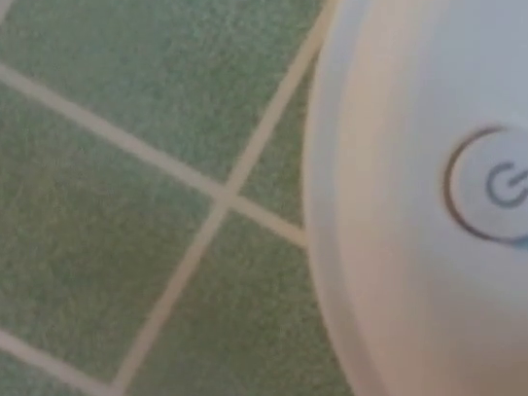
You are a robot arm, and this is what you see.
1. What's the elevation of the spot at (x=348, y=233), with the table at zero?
1 inch
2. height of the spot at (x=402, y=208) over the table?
1 inch
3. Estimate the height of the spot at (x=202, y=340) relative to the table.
0 inches
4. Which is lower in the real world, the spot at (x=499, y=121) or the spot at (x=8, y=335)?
The spot at (x=8, y=335)
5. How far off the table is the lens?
6 inches
